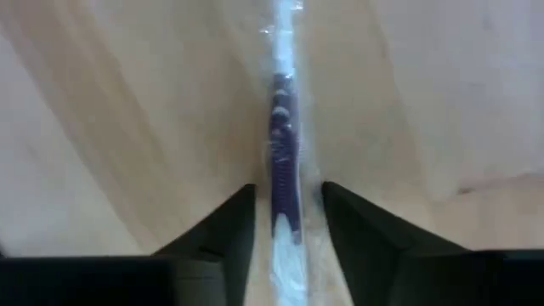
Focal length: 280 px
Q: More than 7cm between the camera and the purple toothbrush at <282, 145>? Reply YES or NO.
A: YES
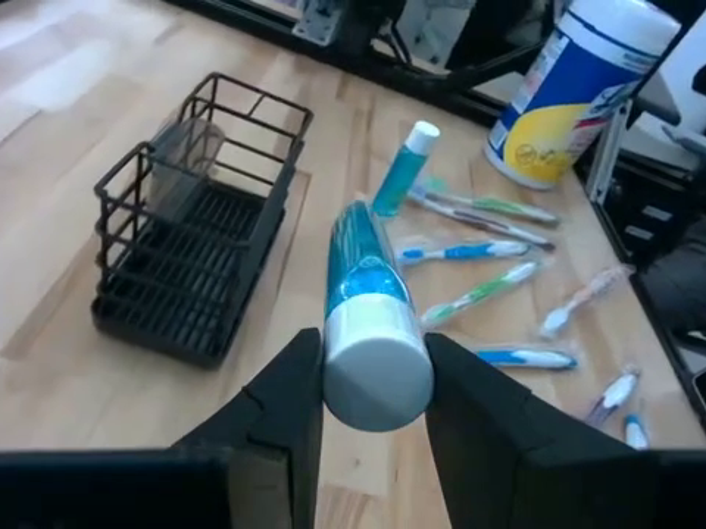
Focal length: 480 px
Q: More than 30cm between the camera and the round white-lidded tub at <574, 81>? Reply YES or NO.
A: YES
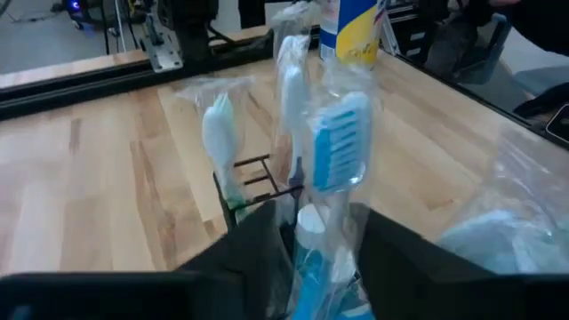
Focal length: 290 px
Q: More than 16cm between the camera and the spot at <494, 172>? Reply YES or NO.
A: YES
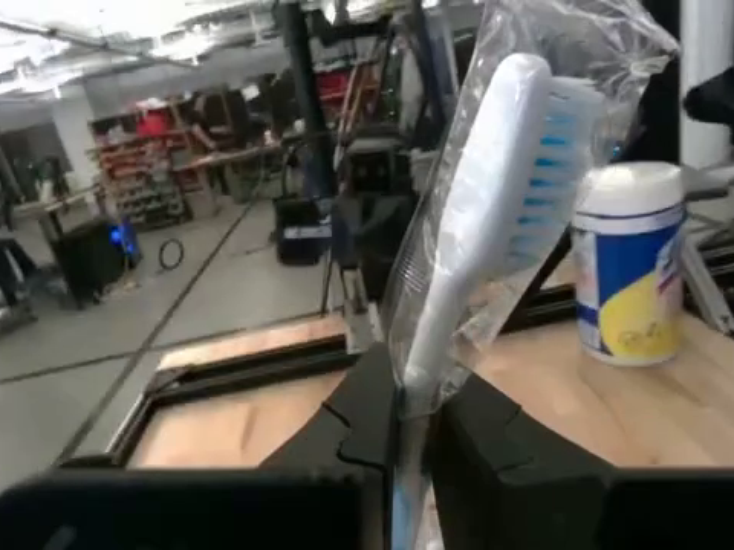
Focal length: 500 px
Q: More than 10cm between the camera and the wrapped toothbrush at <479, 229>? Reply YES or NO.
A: NO
